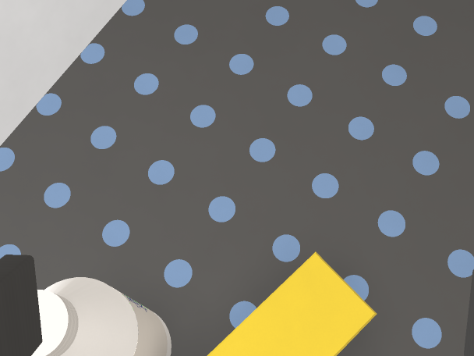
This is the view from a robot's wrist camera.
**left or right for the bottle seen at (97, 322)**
left

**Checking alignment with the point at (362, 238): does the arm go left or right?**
right

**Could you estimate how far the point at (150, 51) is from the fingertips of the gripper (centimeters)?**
38.8 cm

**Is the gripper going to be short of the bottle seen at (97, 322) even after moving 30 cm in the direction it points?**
no

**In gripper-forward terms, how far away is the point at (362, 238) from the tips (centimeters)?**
27.4 cm

